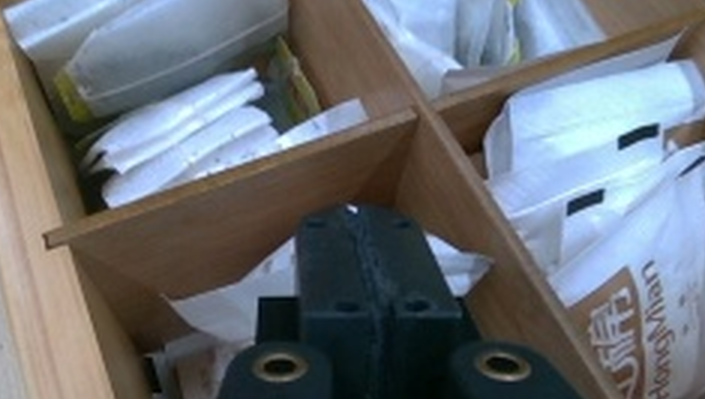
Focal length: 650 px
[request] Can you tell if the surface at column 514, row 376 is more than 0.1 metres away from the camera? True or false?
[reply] false
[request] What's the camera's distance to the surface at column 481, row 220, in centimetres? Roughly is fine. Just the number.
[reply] 12
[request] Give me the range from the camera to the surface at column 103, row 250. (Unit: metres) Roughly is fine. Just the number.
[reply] 0.11
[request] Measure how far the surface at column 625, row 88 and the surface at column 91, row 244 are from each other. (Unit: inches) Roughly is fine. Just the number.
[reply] 4
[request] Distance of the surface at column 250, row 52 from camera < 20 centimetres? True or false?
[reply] true
